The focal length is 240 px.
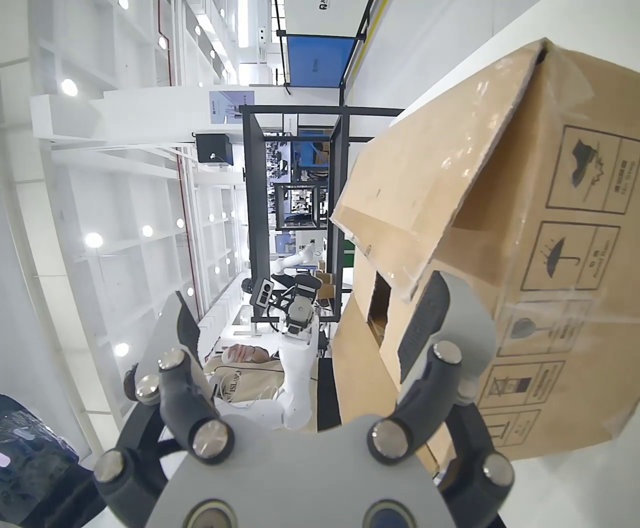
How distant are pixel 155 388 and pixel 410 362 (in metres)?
0.085

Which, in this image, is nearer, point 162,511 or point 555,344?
point 162,511

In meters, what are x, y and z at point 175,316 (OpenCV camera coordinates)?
(-0.057, 0.021, 0.100)

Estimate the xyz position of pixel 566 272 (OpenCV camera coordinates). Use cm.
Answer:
(13.6, 0.2, 12.1)

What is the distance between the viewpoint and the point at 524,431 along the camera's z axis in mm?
157

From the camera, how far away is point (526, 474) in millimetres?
240

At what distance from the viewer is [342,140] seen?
0.815 metres

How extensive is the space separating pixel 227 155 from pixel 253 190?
140.02 inches

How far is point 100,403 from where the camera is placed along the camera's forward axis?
10.722ft

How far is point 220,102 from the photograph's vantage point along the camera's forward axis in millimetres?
3433

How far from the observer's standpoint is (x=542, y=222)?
11.2 cm

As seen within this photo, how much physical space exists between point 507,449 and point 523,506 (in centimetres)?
18.1

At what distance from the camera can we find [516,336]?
13.2 centimetres

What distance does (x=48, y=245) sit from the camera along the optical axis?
2911 millimetres

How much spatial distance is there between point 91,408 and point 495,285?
4.903 metres

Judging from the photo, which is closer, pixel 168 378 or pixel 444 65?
pixel 168 378

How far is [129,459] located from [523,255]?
17.6cm

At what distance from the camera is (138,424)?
2.86 inches

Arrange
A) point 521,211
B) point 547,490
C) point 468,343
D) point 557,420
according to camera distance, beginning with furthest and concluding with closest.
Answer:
point 547,490 → point 557,420 → point 521,211 → point 468,343

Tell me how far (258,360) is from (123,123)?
169.34 inches

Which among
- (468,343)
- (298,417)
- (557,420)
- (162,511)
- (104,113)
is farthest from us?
(104,113)

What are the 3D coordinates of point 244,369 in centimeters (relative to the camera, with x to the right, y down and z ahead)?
(-31.3, 46.8, 111.2)
